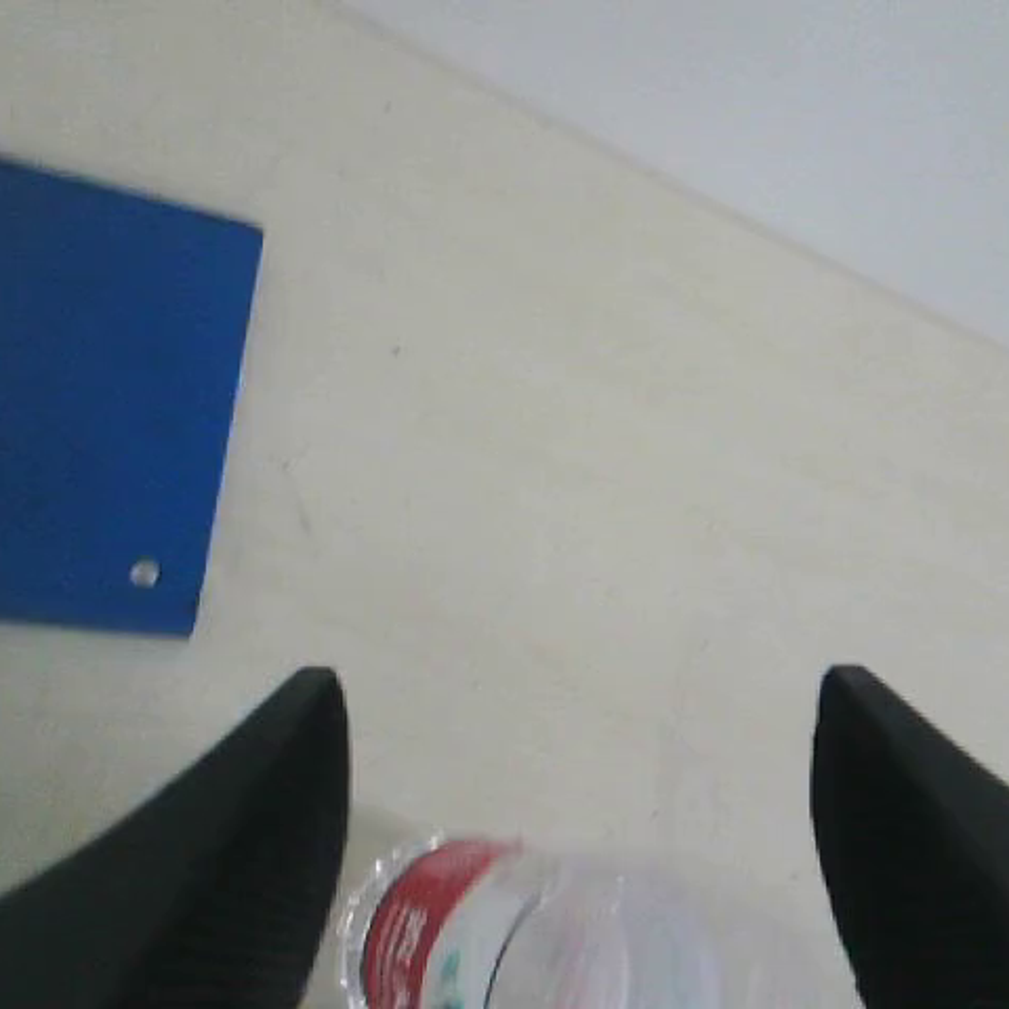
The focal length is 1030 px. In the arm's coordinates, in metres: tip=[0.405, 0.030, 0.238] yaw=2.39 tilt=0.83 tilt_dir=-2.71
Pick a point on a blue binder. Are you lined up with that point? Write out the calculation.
Blue binder: pixel (87, 305)
Spot straight below the gripper: (276, 834)
Gap right in the image ≈ -0.086 m
Gap up in the image ≈ 0.164 m
Image right, in the arm's axes = (cos(yaw), sin(yaw)) = (cos(2.39), sin(2.39)) = (-0.731, 0.683)
Image up, in the arm's axes = (-sin(yaw), cos(yaw)) = (-0.683, -0.731)
Move = gap right × image right + gap up × image up = -0.086 × (-0.731, 0.683) + 0.164 × (-0.683, -0.731) = (-0.049, -0.179) m
Target = tip + move = (0.405, 0.030) + (-0.049, -0.179) = (0.356, -0.149) m
Length of the move = √((-0.049)² + (-0.179)²) = 0.186 m
Lined up (within 0.02 m)? 0.186 ≥ 0.02, so no
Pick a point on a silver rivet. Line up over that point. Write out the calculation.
Silver rivet: pixel (143, 577)
Spot straight below the gripper: (276, 834)
Gap right in the image ≈ -0.053 m
Gap up in the image ≈ 0.073 m
Image right, in the arm's axes = (cos(yaw), sin(yaw)) = (cos(2.39), sin(2.39)) = (-0.731, 0.683)
Image up, in the arm's axes = (-sin(yaw), cos(yaw)) = (-0.683, -0.731)
Move = gap right × image right + gap up × image up = -0.053 × (-0.731, 0.683) + 0.073 × (-0.683, -0.731) = (-0.011, -0.090) m
Target = tip + move = (0.405, 0.030) + (-0.011, -0.090) = (0.394, -0.060) m
Length of the move = √((-0.011)² + (-0.090)²) = 0.091 m
Lined up before moving (within 0.02 m)? 0.091 ≥ 0.02, so no
